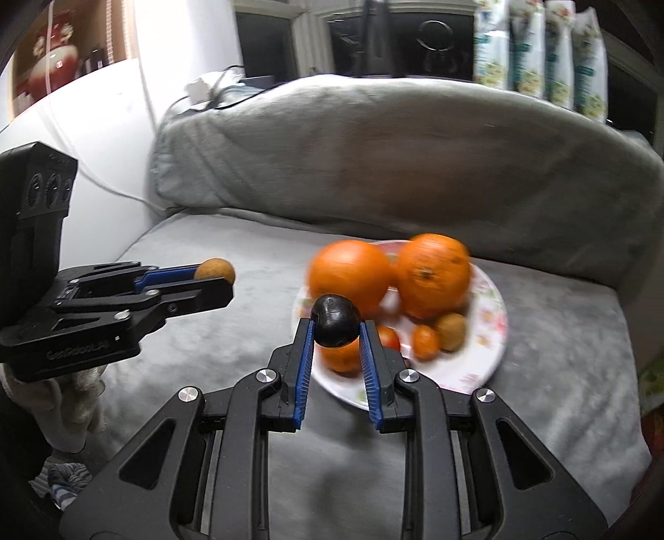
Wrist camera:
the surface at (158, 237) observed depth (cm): 41.2
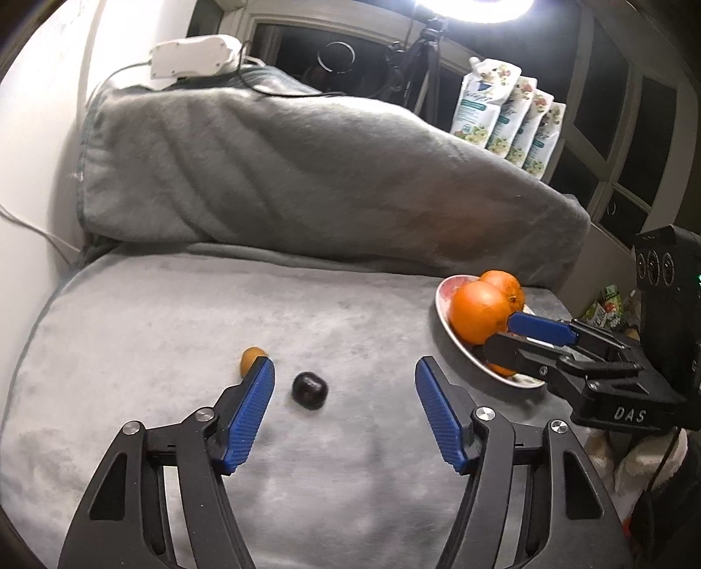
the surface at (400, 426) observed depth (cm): 19.1
